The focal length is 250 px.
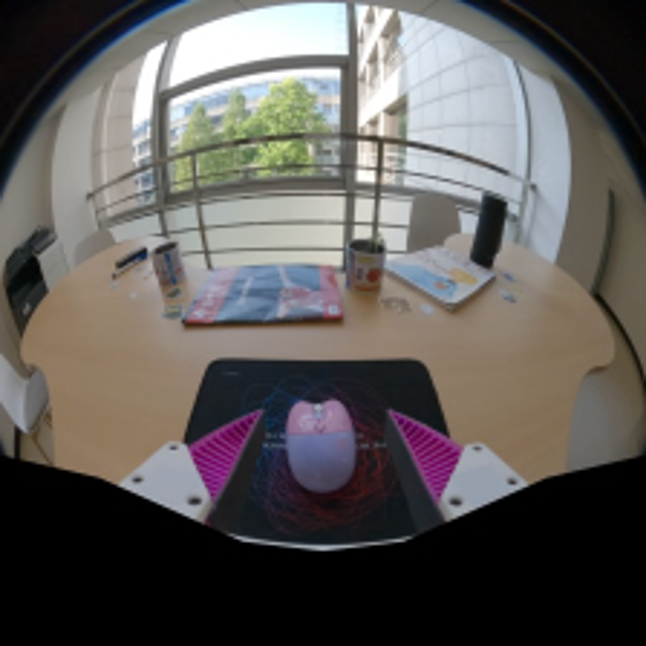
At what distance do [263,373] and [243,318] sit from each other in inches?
4.83

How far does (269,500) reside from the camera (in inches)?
7.42

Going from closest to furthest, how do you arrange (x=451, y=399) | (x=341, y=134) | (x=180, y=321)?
(x=451, y=399) → (x=180, y=321) → (x=341, y=134)

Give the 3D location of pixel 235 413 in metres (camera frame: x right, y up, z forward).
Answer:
(-0.102, -0.106, 0.265)

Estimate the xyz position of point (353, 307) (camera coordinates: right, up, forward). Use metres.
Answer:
(0.052, 0.026, 0.438)

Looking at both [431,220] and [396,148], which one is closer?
[431,220]

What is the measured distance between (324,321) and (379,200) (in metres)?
1.458

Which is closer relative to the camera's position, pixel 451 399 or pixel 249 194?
pixel 451 399

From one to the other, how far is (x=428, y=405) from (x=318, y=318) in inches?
8.46

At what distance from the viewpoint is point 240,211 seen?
165.5 cm

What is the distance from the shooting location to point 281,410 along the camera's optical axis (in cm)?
27.3

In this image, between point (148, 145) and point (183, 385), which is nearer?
point (183, 385)

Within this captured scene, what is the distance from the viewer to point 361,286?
1.514 feet

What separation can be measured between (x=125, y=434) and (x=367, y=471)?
0.296 meters

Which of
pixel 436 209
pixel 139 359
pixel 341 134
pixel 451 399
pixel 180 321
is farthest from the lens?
pixel 341 134

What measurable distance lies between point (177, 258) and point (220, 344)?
28.1 centimetres

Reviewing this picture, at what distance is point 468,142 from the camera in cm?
152.2

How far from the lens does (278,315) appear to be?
0.406m

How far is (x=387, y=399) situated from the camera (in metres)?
0.286

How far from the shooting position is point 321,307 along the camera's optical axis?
1.397ft

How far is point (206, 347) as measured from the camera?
35.1 cm

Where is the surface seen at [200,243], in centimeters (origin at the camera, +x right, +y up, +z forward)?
(-99.3, 63.5, 180.1)

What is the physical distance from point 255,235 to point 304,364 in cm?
167.6
